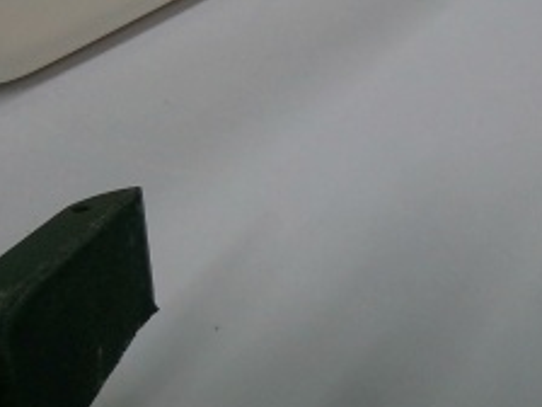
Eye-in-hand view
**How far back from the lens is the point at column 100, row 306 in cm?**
8.3

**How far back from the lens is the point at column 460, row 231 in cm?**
15.0

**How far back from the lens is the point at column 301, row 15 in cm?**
22.8

